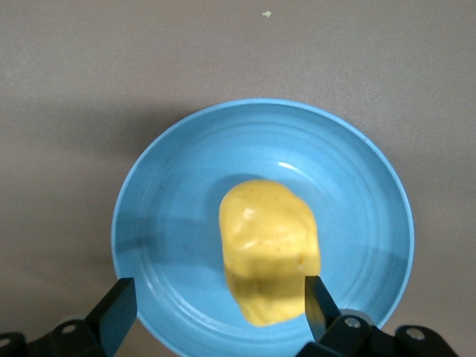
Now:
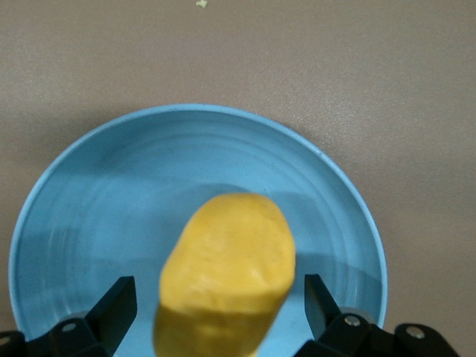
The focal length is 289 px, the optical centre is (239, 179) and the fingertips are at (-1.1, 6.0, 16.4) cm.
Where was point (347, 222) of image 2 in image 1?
[383, 200]
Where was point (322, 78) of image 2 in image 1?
[364, 76]
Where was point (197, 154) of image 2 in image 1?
[259, 138]
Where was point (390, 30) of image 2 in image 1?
[423, 37]
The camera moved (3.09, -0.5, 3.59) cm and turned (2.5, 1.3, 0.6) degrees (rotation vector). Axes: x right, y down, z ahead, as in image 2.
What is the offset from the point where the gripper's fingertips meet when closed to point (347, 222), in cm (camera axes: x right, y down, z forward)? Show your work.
In image 1: (383, 200)
Lens distortion: small
With the camera's turn undone = (383, 200) rotated by (-2.5, -1.3, -0.6) degrees = (376, 211)
Parallax in x = 376 − 347 = 29 px
Pixels from centre = 376 − 239 = 137 px
Depth = (focal length × move right − pixels from centre × move ahead) ÷ parallax = (289 × 3.09 − 137 × 3.59) ÷ 29 = (893.01 − 491.83) ÷ 29 = 401.18 ÷ 29 = 13.8 cm
Right of the camera = (x − centre x) × depth ÷ focal length = (347 − 239) × 13.8 ÷ 289 = 5.2 cm
Down from the camera = (y − centre y) × depth ÷ focal length = (222 − 179) × 13.8 ÷ 289 = 2.1 cm
Offset = (right, down, depth) − fingertips = (5.2, 2.1, 13.8) − (-1.1, 6.0, 16.4) = (6.3, -3.9, -2.6) cm
Would closing now pinch that exact spot? no
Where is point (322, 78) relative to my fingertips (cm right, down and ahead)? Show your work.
In image 1: (364, 76)
Lens distortion: small
With the camera's turn undone = (364, 76) rotated by (-2.5, -1.3, -0.6) degrees = (354, 90)
Parallax in x = 354 − 322 = 32 px
Pixels from centre = 354 − 239 = 115 px
Depth = (focal length × move right − pixels from centre × move ahead) ÷ parallax = (289 × 3.09 − 115 × 3.59) ÷ 32 = (893.01 − 412.85) ÷ 32 = 480.16 ÷ 32 = 15.0 cm
Right of the camera = (x − centre x) × depth ÷ focal length = (322 − 239) × 15.0 ÷ 289 = 4.3 cm
Down from the camera = (y − centre y) × depth ÷ focal length = (78 − 179) × 15.0 ÷ 289 = -5.2 cm
Offset = (right, down, depth) − fingertips = (4.3, -5.2, 15.0) − (-1.1, 6.0, 16.4) = (5.4, -11.2, -1.4) cm
Would closing now pinch that exact spot? no
